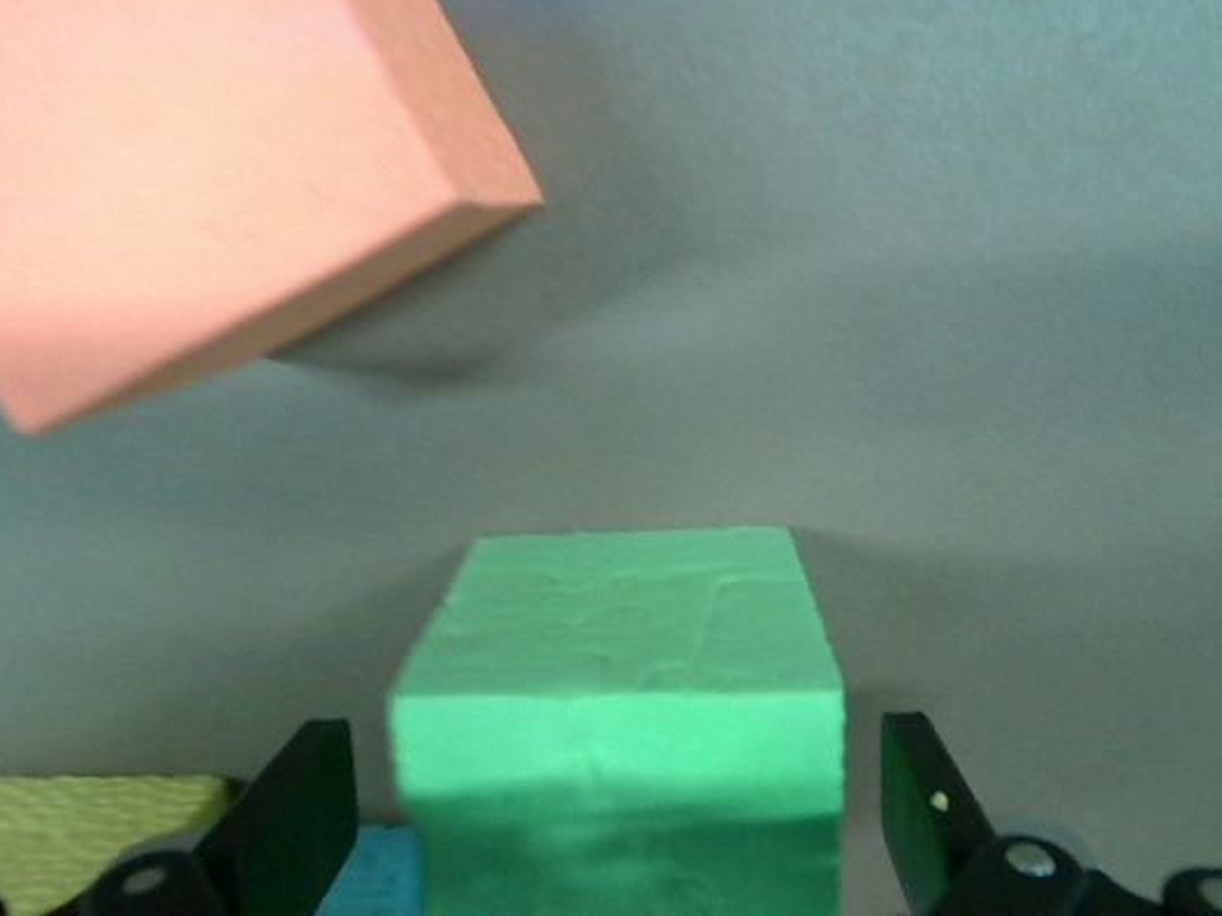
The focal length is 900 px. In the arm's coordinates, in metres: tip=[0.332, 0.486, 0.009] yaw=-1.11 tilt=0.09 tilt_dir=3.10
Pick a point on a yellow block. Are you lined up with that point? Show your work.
Yellow block: pixel (28, 842)
Spot straight below the gripper: (621, 726)
Error right in the image ≈ -0.110 m
Error up in the image ≈ -0.021 m
Image right, in the arm's axes = (cos(yaw), sin(yaw)) = (cos(-1.11), sin(-1.11)) = (0.445, -0.896)
Image up, in the arm's axes = (-sin(yaw), cos(yaw)) = (0.896, 0.445)
Move = error right * image right + error up * image up = -0.110 * (0.445, -0.896) + (-0.021) * (0.896, 0.445) = (-0.068, 0.089) m
Goal = tip + move = (0.332, 0.486) + (-0.068, 0.089) = (0.264, 0.575) m
Length of the move = sqrt((-0.068)^2 + 0.089^2) = 0.112 m
Lined up (within 0.02 m)? 0.112 >= 0.02, so no
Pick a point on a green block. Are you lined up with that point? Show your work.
Green block: pixel (620, 703)
Spot straight below the gripper: (621, 726)
Error right in the image ≈ 0.006 m
Error up in the image ≈ 0.033 m
Image right, in the arm's axes = (cos(yaw), sin(yaw)) = (cos(-1.11), sin(-1.11)) = (0.445, -0.896)
Image up, in the arm's axes = (-sin(yaw), cos(yaw)) = (0.896, 0.445)
Move = error right * image right + error up * image up = 0.006 * (0.445, -0.896) + 0.033 * (0.896, 0.445) = (0.032, 0.009) m
Goal = tip + move = (0.332, 0.486) + (0.032, 0.009) = (0.364, 0.495) m
Length of the move = sqrt(0.032^2 + 0.009^2) = 0.033 m
Lined up (within 0.02 m)? 0.033 >= 0.02, so no
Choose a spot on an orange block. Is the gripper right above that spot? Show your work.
Orange block: pixel (219, 124)
Spot straight below the gripper: (621, 726)
Error right in the image ≈ -0.038 m
Error up in the image ≈ 0.101 m
Image right, in the arm's axes = (cos(yaw), sin(yaw)) = (cos(-1.11), sin(-1.11)) = (0.445, -0.896)
Image up, in the arm's axes = (-sin(yaw), cos(yaw)) = (0.896, 0.445)
Move = error right * image right + error up * image up = -0.038 * (0.445, -0.896) + 0.101 * (0.896, 0.445) = (0.074, 0.079) m
Goal = tip + move = (0.332, 0.486) + (0.074, 0.079) = (0.406, 0.565) m
Length of the move = sqrt(0.074^2 + 0.079^2) = 0.108 m
Lined up (within 0.02 m)? 0.108 >= 0.02, so no
